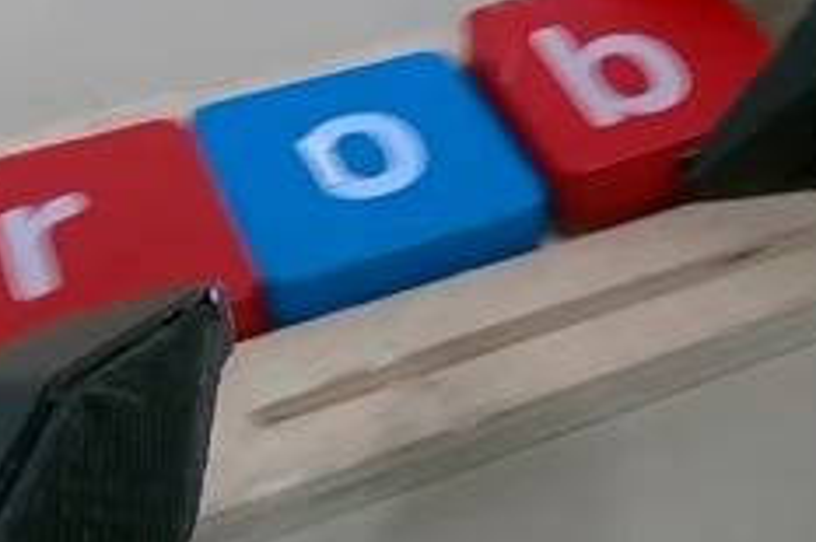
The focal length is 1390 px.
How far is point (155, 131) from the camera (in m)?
0.154
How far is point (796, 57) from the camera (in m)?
0.149
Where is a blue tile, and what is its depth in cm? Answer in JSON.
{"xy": [372, 183], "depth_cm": 15.1}
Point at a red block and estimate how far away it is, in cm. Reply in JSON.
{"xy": [614, 68], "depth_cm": 16.1}
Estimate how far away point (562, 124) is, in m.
0.154
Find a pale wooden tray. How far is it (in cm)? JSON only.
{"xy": [358, 403], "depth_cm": 13.6}
